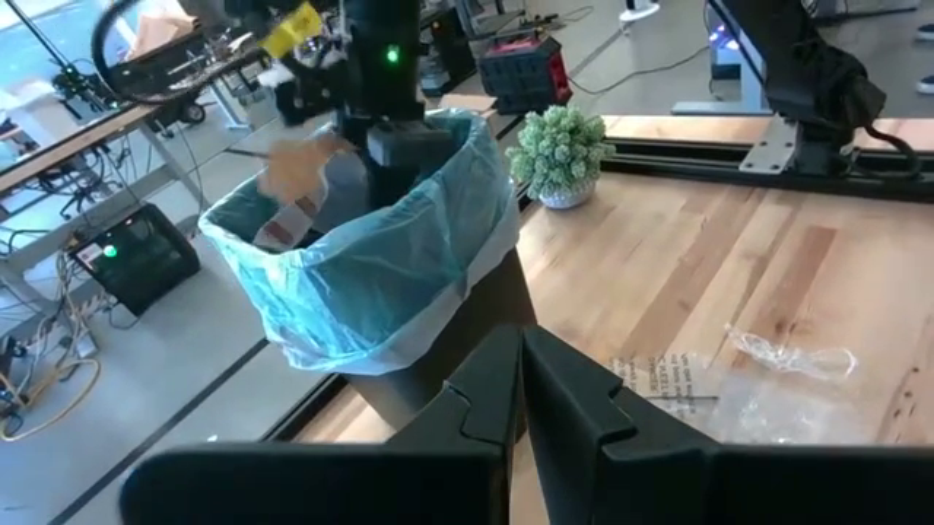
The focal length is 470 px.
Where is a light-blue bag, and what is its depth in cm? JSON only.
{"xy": [358, 296], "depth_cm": 29.2}
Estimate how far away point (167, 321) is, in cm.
258.3
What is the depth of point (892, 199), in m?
0.524
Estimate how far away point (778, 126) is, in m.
0.650
